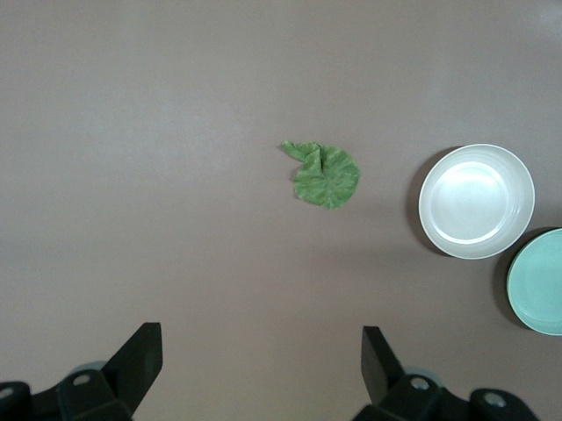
Input: left or right for the leaf seen at (327, 180)
Output: right
Input: Along the approach axis only, how far from the fingertips to the leaf seen at (327, 180)?
Output: roughly 16.9 inches
Input: Q: Based on the wrist camera image, which vertical direction must the end effector shift to point directly at the leaf seen at (327, 180)?
Output: up
